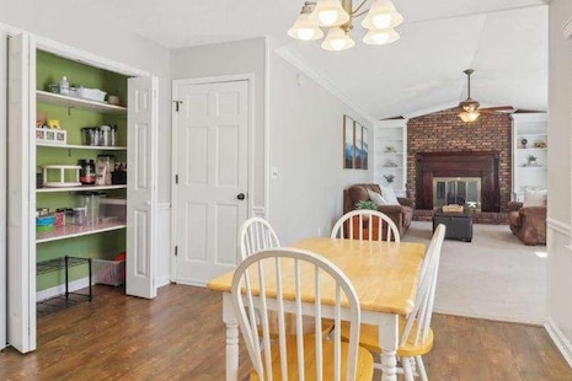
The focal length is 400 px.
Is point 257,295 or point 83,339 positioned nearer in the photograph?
point 257,295

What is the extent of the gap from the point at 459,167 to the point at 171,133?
275 inches

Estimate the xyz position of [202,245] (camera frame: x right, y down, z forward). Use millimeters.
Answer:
(-835, 546, 4020)

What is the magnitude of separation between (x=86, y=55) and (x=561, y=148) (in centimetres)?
353

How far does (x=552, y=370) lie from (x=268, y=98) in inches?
116

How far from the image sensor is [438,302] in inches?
136

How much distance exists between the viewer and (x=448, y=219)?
6.32 meters

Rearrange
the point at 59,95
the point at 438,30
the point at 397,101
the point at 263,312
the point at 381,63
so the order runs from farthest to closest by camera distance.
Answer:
1. the point at 397,101
2. the point at 381,63
3. the point at 438,30
4. the point at 59,95
5. the point at 263,312

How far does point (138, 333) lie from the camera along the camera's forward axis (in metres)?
2.83

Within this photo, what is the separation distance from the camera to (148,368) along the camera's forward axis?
2.33 metres

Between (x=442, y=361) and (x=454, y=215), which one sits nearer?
(x=442, y=361)

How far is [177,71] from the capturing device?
409 cm

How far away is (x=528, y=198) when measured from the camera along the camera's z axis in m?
6.59

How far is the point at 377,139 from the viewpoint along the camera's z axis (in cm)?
975

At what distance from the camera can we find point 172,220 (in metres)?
4.11

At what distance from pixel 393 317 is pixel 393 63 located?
434 centimetres

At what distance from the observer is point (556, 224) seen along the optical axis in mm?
2654

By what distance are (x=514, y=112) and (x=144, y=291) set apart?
8.43 metres

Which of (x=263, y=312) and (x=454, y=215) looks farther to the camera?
(x=454, y=215)

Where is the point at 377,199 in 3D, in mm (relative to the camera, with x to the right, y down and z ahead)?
(1504, 149, 6560)

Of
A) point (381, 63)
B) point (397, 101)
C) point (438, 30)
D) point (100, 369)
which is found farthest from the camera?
point (397, 101)

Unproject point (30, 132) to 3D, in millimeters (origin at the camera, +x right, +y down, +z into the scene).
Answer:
(-1614, -370, 2540)

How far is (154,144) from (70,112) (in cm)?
91
